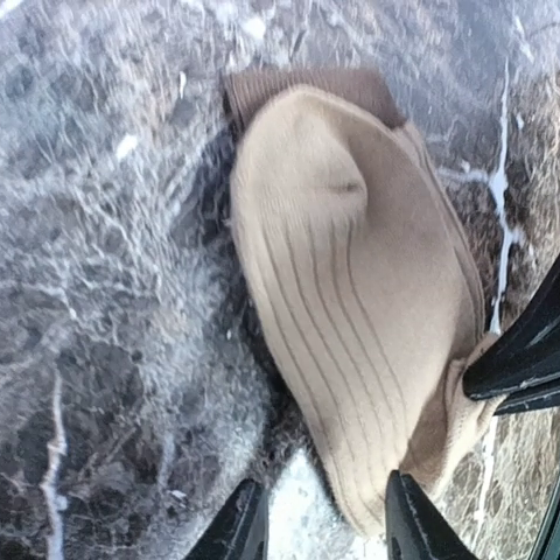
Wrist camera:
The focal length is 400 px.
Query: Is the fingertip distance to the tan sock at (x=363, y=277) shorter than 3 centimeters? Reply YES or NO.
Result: NO
